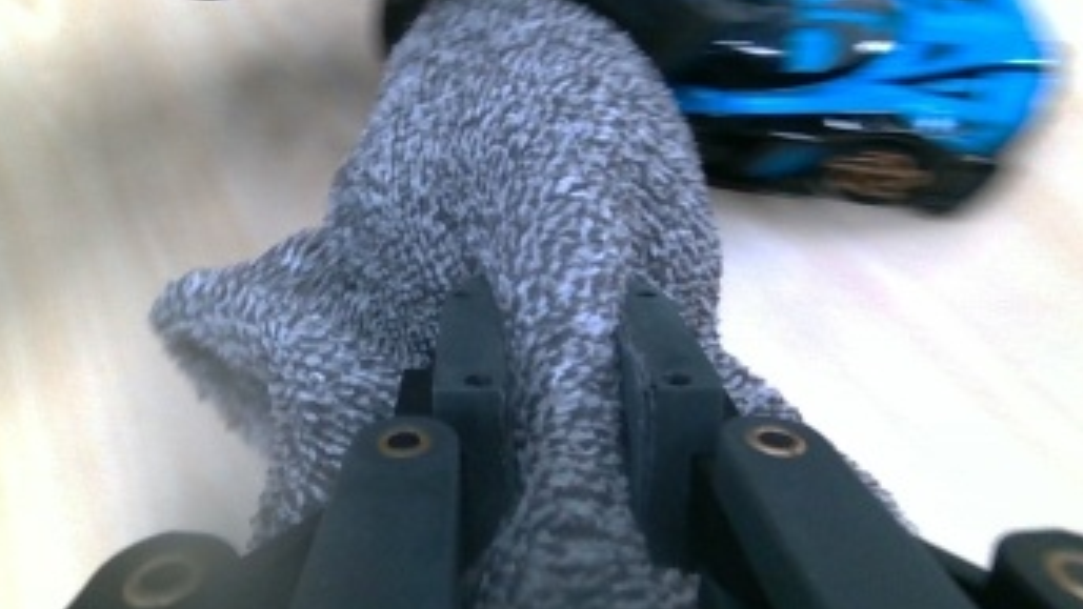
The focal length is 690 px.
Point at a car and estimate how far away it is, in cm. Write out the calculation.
Position in the image: (863, 96)
Edge pixels: (689, 67), (1055, 60)
Span in the image = sqrt((1055 - 689)**2 + (67 - 60)**2) = 366 px
Physical span ~ 7.7 cm
Depth = focal length * physical span / span in the image = 690 * 7.7 / 366 = 14.5 cm
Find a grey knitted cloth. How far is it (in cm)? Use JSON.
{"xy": [519, 178], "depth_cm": 8.8}
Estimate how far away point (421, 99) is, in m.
0.101
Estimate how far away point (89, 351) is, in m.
0.188
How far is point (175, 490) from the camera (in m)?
0.164
